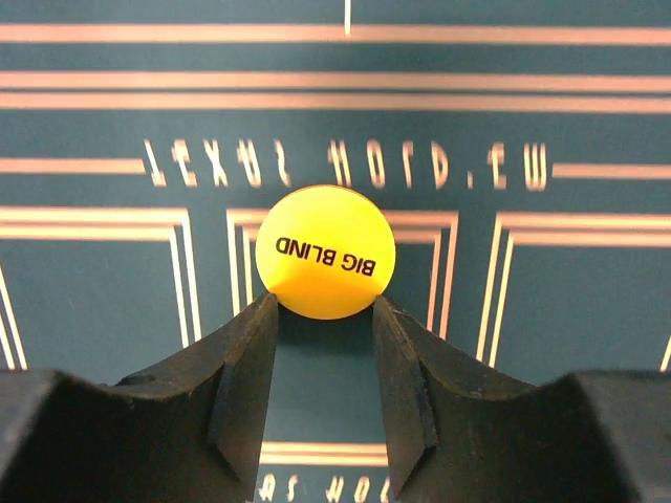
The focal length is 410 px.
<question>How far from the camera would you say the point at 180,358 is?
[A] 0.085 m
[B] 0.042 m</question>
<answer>[A]</answer>
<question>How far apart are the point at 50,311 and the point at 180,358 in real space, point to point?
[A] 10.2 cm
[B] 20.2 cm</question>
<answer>[A]</answer>
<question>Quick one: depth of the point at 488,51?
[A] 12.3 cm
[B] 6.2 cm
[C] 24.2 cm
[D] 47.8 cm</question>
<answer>[A]</answer>
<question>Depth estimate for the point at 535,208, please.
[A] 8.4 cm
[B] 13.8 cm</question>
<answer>[B]</answer>
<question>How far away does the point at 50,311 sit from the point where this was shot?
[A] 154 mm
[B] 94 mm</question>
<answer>[A]</answer>
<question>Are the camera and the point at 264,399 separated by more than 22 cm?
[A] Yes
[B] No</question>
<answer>[B]</answer>
